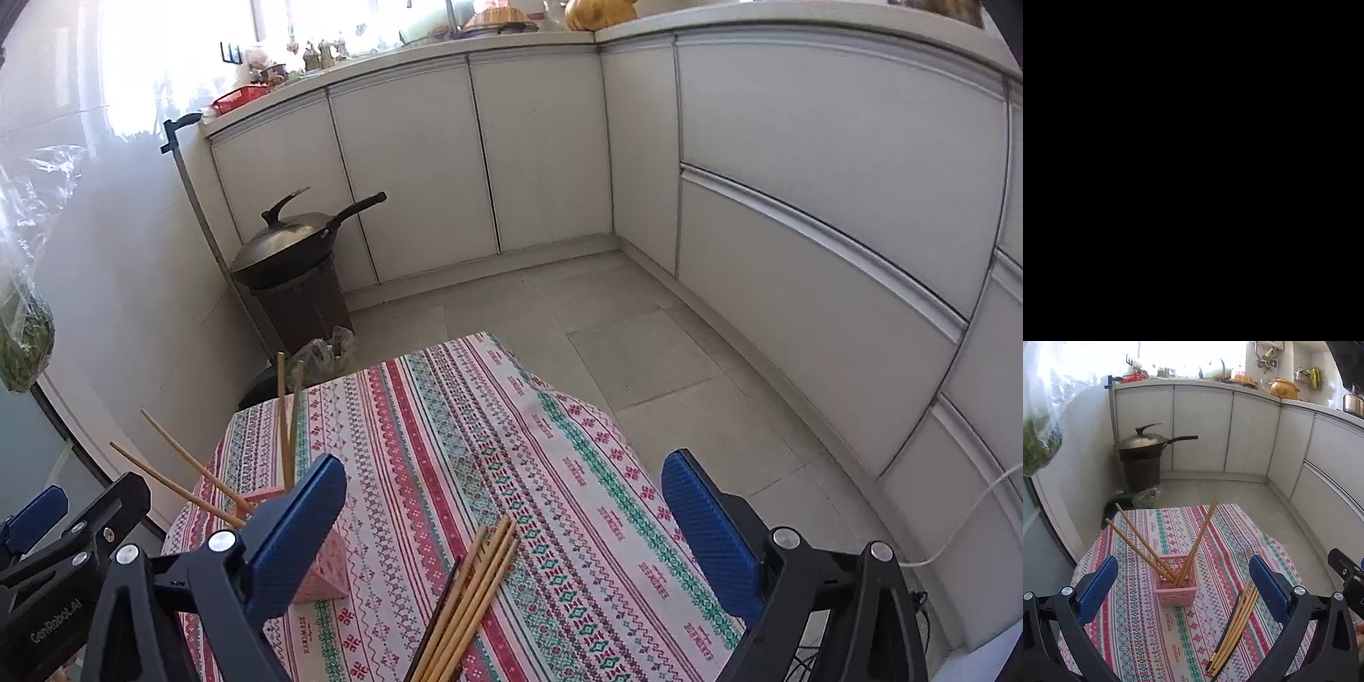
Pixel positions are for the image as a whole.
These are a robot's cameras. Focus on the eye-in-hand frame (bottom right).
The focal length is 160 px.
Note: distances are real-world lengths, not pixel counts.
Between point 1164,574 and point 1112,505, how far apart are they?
0.744 meters

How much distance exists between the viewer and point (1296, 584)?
340 millimetres

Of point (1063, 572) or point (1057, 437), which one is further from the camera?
point (1063, 572)

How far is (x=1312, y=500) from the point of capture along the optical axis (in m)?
0.769

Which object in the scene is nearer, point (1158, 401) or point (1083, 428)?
point (1083, 428)

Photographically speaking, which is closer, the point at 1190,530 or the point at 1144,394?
the point at 1190,530

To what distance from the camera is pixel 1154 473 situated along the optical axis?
955 millimetres

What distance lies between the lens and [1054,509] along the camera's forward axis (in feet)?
0.943

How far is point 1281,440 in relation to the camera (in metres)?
1.009

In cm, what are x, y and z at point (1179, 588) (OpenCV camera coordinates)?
(-2.1, 12.5, 23.9)

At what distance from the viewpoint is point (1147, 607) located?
291mm

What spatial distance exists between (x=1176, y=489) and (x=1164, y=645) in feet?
3.430

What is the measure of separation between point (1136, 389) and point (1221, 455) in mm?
782

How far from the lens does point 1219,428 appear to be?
1.027 m

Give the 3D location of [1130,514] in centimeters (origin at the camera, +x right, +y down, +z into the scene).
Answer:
(-21.7, 0.9, 52.4)

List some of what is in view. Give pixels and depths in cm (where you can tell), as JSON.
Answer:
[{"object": "tabletop", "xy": [1137, 634], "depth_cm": 23.6}, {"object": "pink basket", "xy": [1176, 588]}, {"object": "wok", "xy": [1148, 442], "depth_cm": 79.2}]

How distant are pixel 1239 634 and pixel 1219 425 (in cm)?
114.9

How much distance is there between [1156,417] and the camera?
3.070ft
